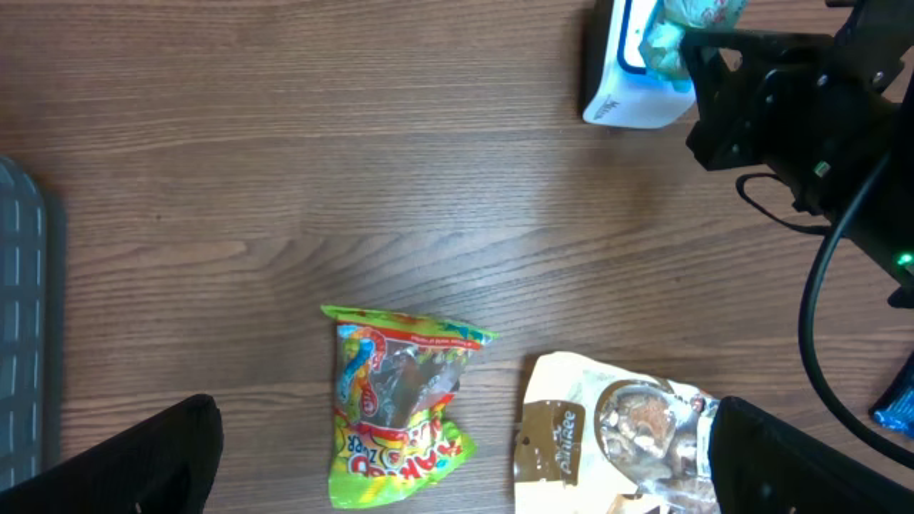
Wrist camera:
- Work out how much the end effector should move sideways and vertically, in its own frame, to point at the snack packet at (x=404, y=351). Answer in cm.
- Shift 4.3 cm to the left and 15.7 cm down.
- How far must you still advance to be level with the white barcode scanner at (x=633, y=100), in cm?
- Roughly 34.4 cm.
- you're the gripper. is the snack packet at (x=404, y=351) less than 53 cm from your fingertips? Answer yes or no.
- Yes
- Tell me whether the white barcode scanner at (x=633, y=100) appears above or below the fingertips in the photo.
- In the photo, the white barcode scanner at (x=633, y=100) is above the fingertips.
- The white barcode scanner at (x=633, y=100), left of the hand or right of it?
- Going by the photo, right.
